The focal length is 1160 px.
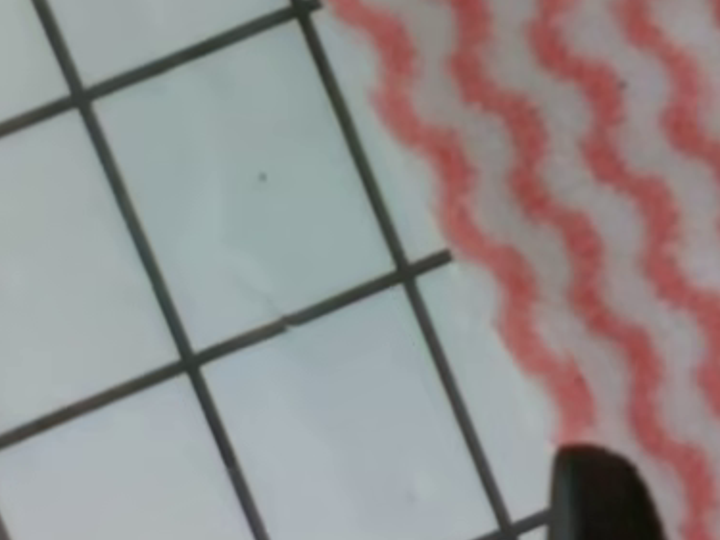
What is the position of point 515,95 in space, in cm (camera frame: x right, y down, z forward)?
(2.6, -2.9, 19.7)

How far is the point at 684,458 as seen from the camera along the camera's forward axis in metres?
0.209

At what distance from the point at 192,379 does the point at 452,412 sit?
4.5 cm

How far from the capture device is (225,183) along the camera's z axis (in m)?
0.198

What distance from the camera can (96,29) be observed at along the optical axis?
0.193 meters

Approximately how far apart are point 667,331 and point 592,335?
0.013m

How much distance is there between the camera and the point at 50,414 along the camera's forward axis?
0.197 m

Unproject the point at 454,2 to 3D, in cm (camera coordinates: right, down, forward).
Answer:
(1.6, -4.4, 19.4)

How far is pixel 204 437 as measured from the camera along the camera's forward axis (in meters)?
0.200

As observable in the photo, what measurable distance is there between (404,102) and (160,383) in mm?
63

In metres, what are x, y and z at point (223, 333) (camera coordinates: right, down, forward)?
(-0.023, 0.011, 0.200)

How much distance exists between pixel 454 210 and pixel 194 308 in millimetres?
47

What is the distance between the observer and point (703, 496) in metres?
0.210

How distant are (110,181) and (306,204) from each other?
0.110 ft

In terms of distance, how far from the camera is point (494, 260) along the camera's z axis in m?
0.201

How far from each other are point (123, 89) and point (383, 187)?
47 millimetres

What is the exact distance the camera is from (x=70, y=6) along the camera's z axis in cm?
19.2

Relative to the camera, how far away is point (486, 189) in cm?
19.9
